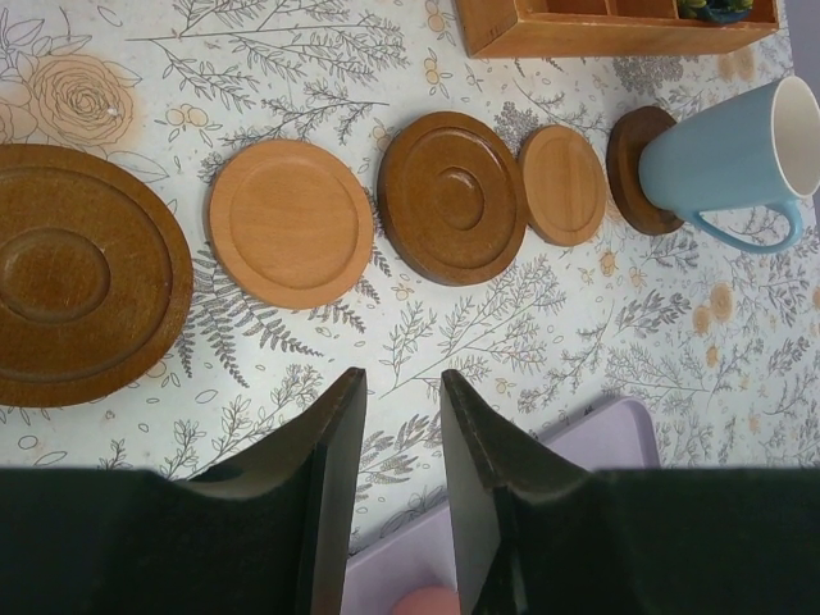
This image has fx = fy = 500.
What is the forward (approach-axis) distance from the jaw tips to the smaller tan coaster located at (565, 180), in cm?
around 23 centimeters
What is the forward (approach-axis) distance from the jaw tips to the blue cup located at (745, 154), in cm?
around 21 centimeters
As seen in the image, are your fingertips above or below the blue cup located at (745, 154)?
below
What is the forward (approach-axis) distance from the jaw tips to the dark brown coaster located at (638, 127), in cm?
around 30 centimeters
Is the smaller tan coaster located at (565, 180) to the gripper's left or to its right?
right
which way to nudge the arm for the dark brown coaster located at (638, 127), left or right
right
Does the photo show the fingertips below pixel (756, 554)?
no
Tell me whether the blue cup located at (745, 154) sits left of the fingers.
no
